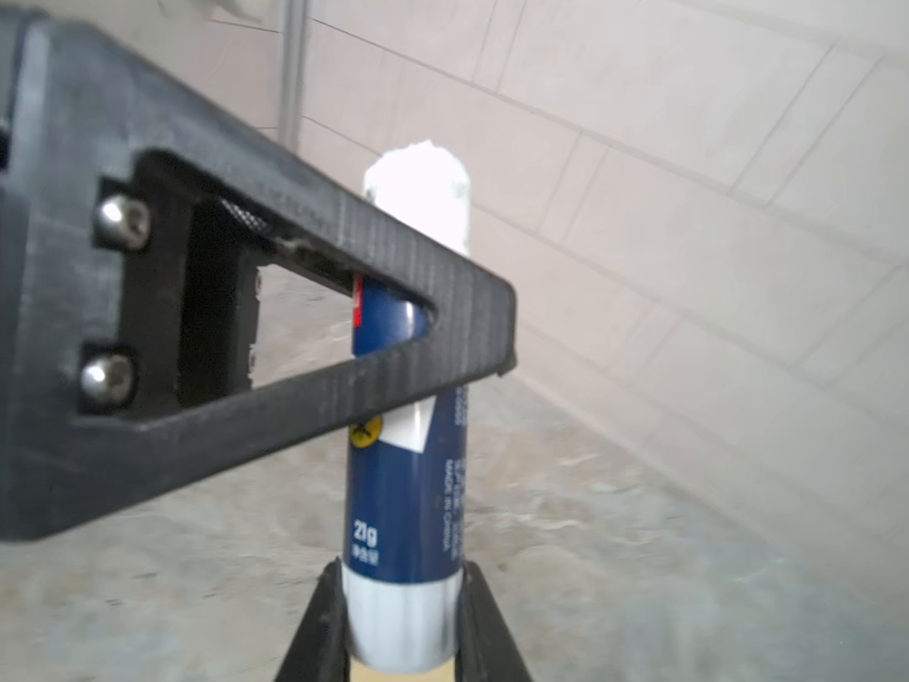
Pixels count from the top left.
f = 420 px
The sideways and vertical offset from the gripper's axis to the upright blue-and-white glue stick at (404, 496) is 0.1 centimeters right and 3.0 centimeters up.
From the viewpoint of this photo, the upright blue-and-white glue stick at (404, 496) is 7.8 centimeters away.
